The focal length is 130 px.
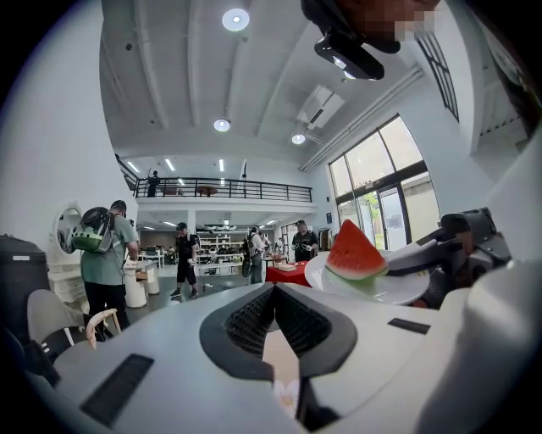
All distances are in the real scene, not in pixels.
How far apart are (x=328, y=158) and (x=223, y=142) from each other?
455.7cm

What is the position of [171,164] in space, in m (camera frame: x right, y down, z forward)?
(-4.855, -2.578, 4.917)

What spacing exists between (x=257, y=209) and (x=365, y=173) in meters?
4.145

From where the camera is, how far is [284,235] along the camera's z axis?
692.3 centimetres

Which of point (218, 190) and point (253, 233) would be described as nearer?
point (253, 233)

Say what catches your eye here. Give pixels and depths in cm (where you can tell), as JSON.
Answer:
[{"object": "plate", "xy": [385, 290]}, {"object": "watermelon", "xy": [356, 252], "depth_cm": 12.3}]

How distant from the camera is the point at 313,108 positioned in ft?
10.567

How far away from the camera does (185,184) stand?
4.309m

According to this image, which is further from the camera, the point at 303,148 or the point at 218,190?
the point at 303,148

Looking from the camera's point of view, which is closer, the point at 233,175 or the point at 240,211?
the point at 240,211

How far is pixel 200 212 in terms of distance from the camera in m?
4.253

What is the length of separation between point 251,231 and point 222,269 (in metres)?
2.511

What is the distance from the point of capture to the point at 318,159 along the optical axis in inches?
207.48

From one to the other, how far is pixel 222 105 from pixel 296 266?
569.2cm

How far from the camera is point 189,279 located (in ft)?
7.770

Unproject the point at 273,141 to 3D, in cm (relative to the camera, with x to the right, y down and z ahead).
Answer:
(2.1, -365.8, 557.4)

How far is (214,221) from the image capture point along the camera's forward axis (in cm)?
540.1

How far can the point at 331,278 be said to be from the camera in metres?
0.142
